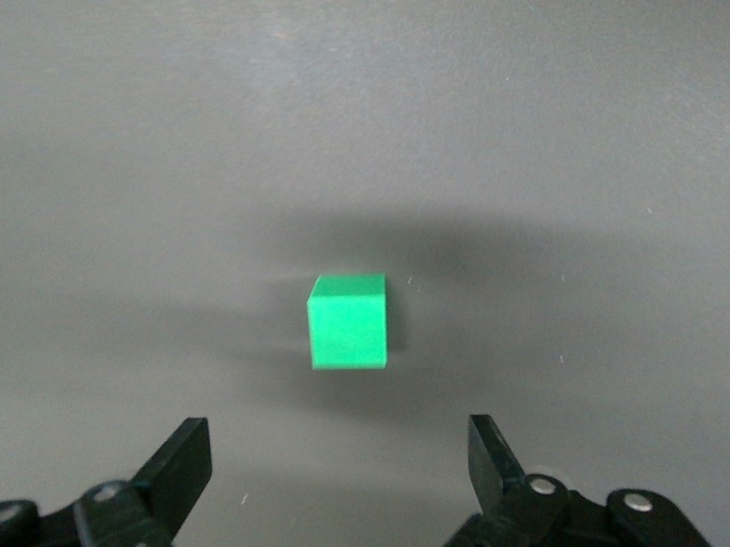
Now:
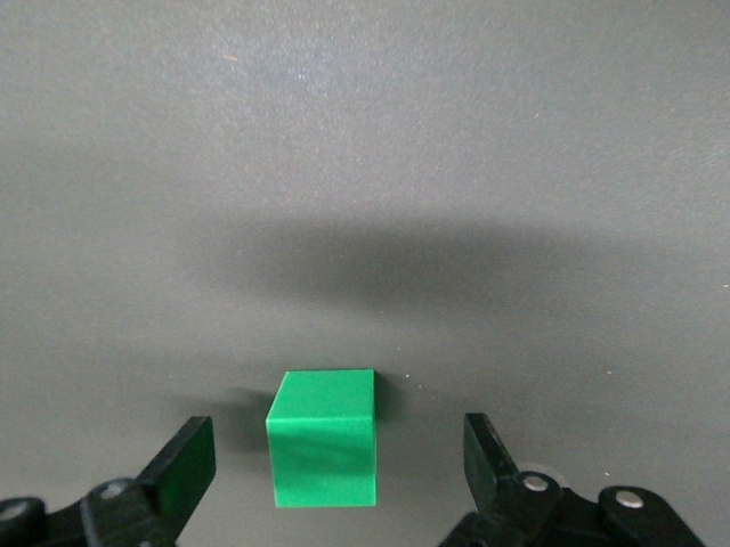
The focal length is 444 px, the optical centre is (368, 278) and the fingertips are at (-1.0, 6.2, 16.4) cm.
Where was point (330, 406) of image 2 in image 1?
[354, 290]
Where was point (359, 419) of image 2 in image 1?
[376, 299]
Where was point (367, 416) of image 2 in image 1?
[381, 297]
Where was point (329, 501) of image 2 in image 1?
[351, 361]
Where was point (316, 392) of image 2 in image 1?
[343, 285]
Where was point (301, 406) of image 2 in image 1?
[333, 290]
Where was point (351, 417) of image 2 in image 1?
[370, 297]
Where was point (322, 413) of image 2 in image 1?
[348, 293]
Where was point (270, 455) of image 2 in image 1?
[310, 324]
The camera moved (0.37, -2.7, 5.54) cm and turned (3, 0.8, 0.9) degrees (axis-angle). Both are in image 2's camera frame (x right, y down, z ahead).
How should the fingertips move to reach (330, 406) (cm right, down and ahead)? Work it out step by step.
Same point in image 1: (354, 290)
Lens distortion: small
Without the rotation = (354, 290) rotated by (-3, -0.8, -0.9) degrees = (348, 314)
Parallax in y = 314 - 406 = -92 px
Pixels from centre = 314 - 278 = 36 px
Depth = (focal length × move down - pixels from centre × move ahead) / parallax = (444 × (-2.7) - 36 × 5.54) / (-92) = (-1198.8 - 199.44) / (-92) = -1398.24 / (-92) = 15.2 cm
Right of the camera = (x - centre x) × depth / focal length = (330 - 368) × 15.2 / 444 = -1.3 cm
Down from the camera = (y - centre y) × depth / focal length = (406 - 278) × 15.2 / 444 = 4.4 cm
Offset = (right, down, depth) - fingertips = (-1.3, 4.4, 15.2) - (-1.0, 6.2, 16.4) = (-0.3, -1.8, -1.2) cm
Would the fingertips close on that exact spot? no
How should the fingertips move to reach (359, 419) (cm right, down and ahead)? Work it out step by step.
Same point in image 1: (376, 299)
Lens distortion: small
Without the rotation = (376, 299) rotated by (-3, -0.8, -0.9) degrees = (370, 322)
Parallax in y = 322 - 419 = -97 px
Pixels from centre = 322 - 278 = 44 px
Depth = (focal length × move down - pixels from centre × move ahead) / parallax = (444 × (-2.7) - 44 × 5.54) / (-97) = (-1198.8 - 243.76) / (-97) = -1442.56 / (-97) = 14.9 cm
Right of the camera = (x - centre x) × depth / focal length = (359 - 368) × 14.9 / 444 = -0.3 cm
Down from the camera = (y - centre y) × depth / focal length = (419 - 278) × 14.9 / 444 = 4.7 cm
Offset = (right, down, depth) - fingertips = (-0.3, 4.7, 14.9) - (-1.0, 6.2, 16.4) = (0.7, -1.5, -1.5) cm
Would the fingertips close on that exact spot? maybe
